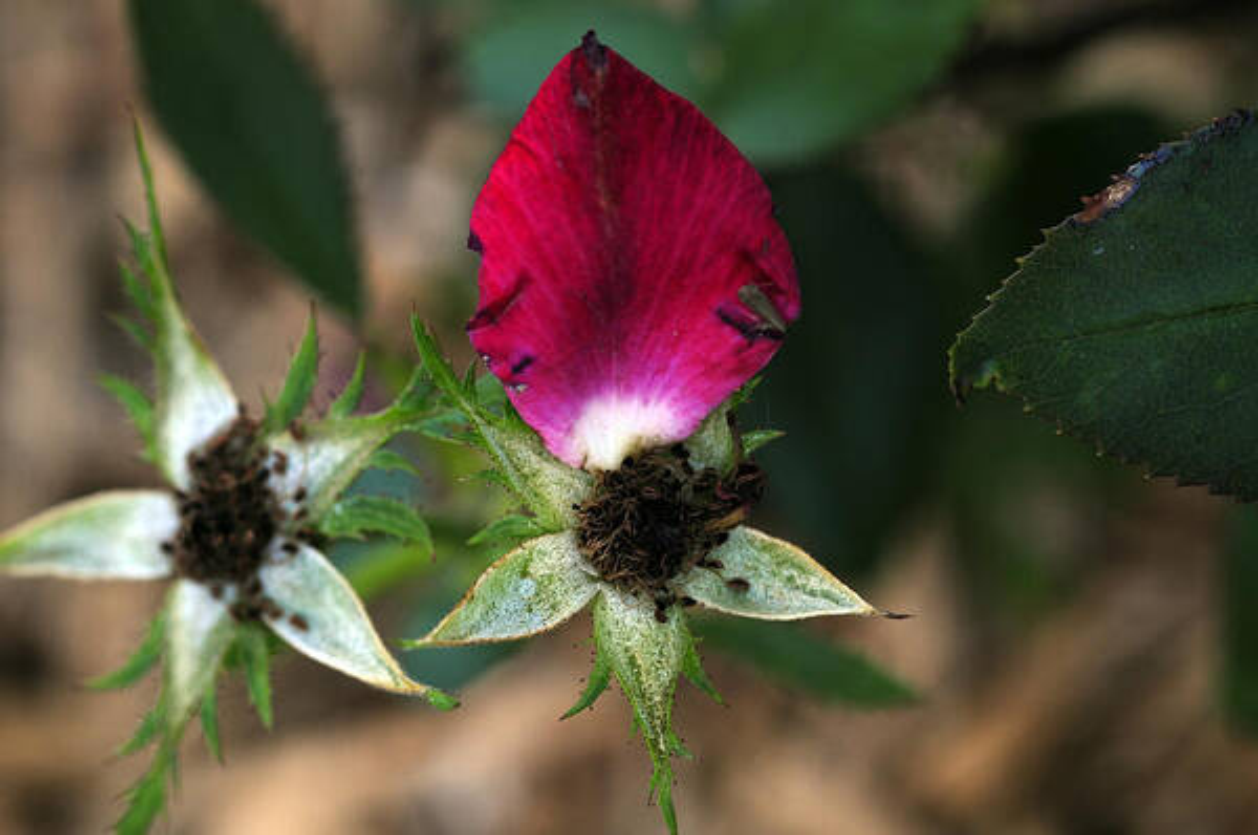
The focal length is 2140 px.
Prompt: Estimate the actual length of the dried debris on flower center near 233,519. Give it in centimeters.
Response: 1.5 cm.

Prompt: Estimate the actual length of the green sepal near 175,349.
a: 5.0 cm b: 2.8 cm c: 1.6 cm
Response: b: 2.8 cm

Prompt: Ignore everything else; how wide is the pink petal near 623,265?
a: 2.5 cm b: 1.2 cm
Response: a: 2.5 cm

Prompt: Give me the direct distance from the pink petal near 623,265 to the dried debris on flower center near 233,519.
a: 2.4 cm b: 4.3 cm
Response: b: 4.3 cm

